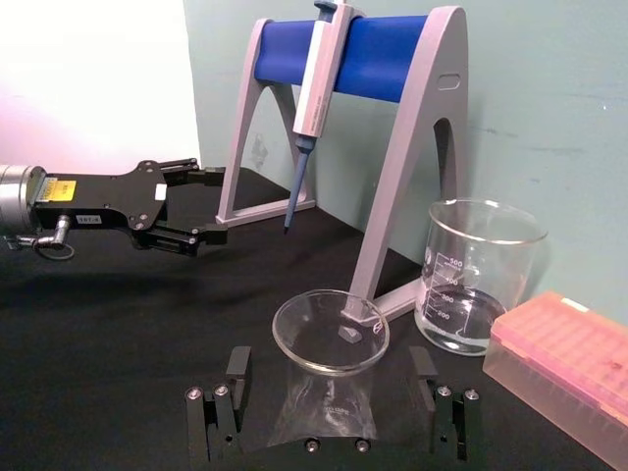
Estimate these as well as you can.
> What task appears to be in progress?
Robotic handling of laboratory glassware
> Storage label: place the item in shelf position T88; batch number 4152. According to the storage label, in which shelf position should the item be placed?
The item should be placed in shelf position T88.
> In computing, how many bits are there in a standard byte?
Eight bits
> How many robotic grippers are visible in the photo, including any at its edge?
Two grippers
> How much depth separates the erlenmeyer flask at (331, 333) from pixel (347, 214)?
~42.0 cm
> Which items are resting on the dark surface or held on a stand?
There is a glass flask, a glass beaker containing clear liquid, a pipette on a blue and grey stand, and a pink-lidded plastic box.
